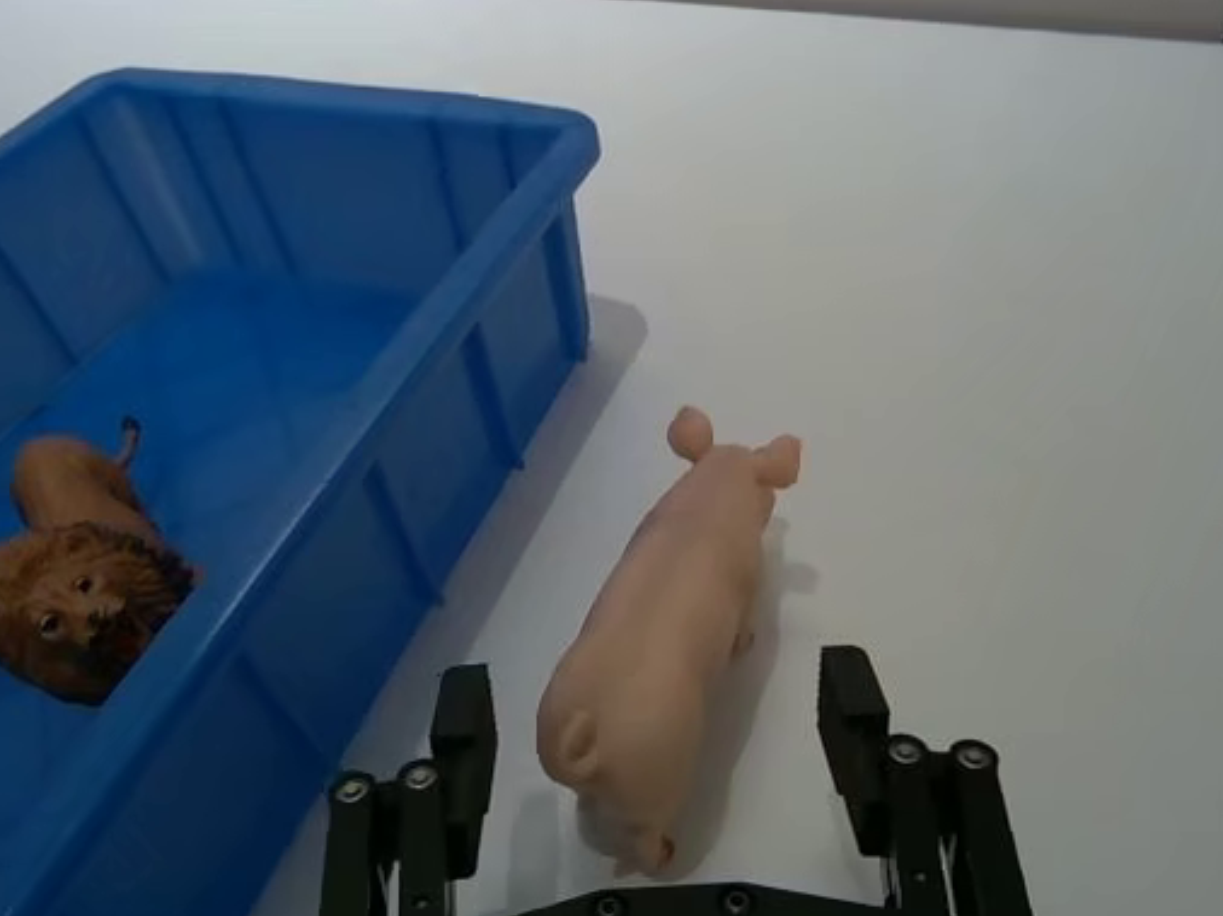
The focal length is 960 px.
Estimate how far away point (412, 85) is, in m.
0.44
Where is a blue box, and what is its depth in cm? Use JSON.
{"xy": [298, 95], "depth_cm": 28.7}
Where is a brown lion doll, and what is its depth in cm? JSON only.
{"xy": [80, 566], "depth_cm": 17.3}
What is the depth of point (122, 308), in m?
0.32
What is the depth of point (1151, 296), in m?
0.30
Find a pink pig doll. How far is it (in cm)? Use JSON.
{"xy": [658, 639], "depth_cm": 17.7}
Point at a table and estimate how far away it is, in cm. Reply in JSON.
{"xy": [1069, 228], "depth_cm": 32.3}
